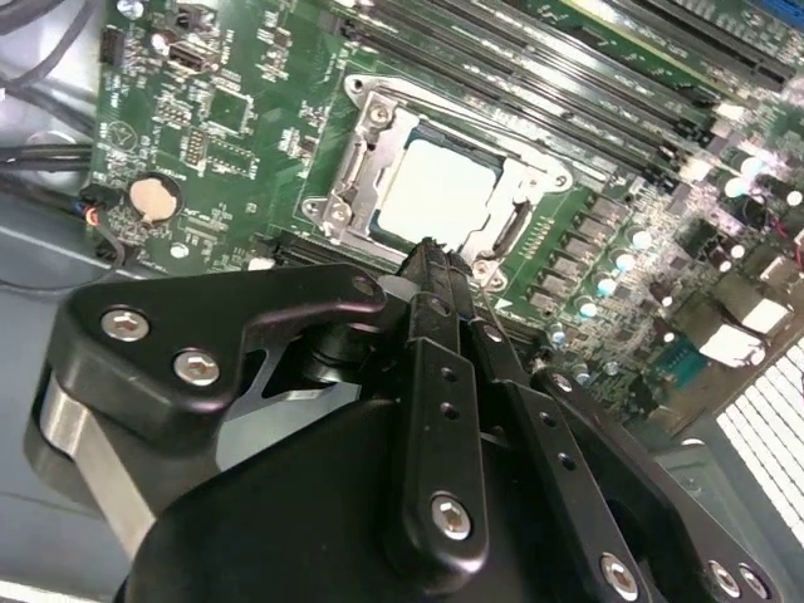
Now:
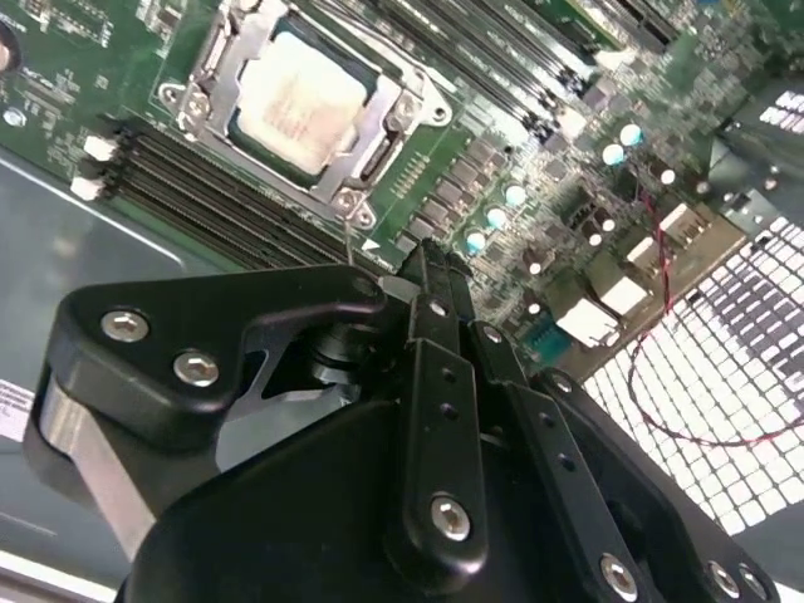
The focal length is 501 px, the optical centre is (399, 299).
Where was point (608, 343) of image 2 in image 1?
[754, 362]
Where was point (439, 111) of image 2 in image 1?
[560, 178]
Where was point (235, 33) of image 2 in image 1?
[371, 148]
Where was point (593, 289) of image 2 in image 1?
[727, 310]
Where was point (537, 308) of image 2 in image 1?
[671, 336]
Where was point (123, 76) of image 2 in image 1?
[270, 199]
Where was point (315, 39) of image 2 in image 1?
[444, 139]
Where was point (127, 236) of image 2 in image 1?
hidden
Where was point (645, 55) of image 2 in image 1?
[756, 92]
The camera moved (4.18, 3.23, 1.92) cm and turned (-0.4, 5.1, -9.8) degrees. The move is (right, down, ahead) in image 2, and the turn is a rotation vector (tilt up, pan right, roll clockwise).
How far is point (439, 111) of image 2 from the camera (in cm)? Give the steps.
Same point in image 1: (560, 178)
Lens distortion: small
Corrected for the turn = (560, 178) rotated by (0.4, -5.1, 9.8) degrees = (530, 202)
Shift in x = 530 - 439 = 91 px
Pixels from centre = 530 - 399 = 131 px
Depth = (focal length * move right - pixels from centre * move ahead) / shift = (501 * 4.18 - 131 * 1.92) / 91 = (2094.18 - 251.52) / 91 = 1842.66 / 91 = 20.2 cm
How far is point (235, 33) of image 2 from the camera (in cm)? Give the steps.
Same point in image 1: (371, 148)
Lens distortion: small
Corrected for the turn = (371, 148) rotated by (0.4, -5.1, 9.8) degrees = (353, 137)
Shift in x = 353 - 235 = 118 px
Pixels from centre = 353 - 399 = -46 px
Depth = (focal length * move right - pixels from centre * move ahead) / shift = (501 * 4.18 - (-46) * 1.92) / 118 = (2094.18 - (-88.32)) / 118 = 2182.5 / 118 = 18.5 cm
